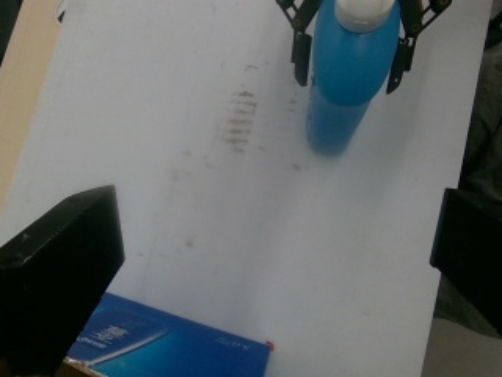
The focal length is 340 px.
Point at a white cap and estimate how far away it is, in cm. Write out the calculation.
Location: (360, 18)
Endpoints: (336, 16), (386, 16)
Span in pixels = 386 - 336 = 50 px
Real span ~ 2.8 cm
Distance from the camera = focal length * real span / span in pixels = 340 * 2.8 / 50 = 19.0 cm
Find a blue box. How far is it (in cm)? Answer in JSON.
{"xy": [137, 341], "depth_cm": 27.0}
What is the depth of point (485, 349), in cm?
89.1
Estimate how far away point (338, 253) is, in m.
0.350
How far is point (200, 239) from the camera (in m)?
0.375
